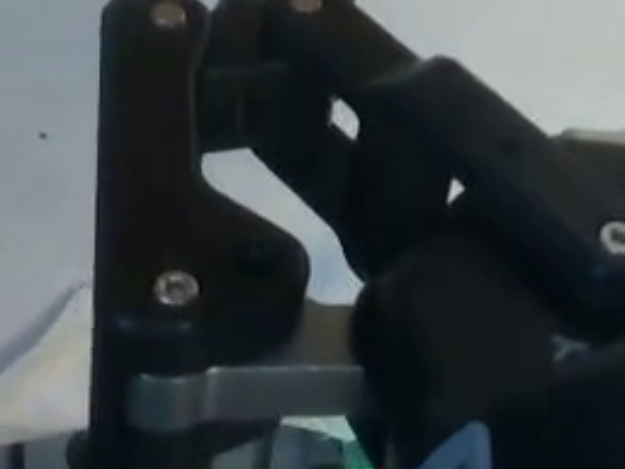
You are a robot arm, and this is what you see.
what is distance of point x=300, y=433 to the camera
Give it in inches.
roughly 28.6 inches
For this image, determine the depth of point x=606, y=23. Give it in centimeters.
roughly 52.9 centimeters
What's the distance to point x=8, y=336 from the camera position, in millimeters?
roughly 681 millimeters
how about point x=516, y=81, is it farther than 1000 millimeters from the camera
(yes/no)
no
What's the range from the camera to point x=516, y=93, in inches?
roughly 21.9 inches
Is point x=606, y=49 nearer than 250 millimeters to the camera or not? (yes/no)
no
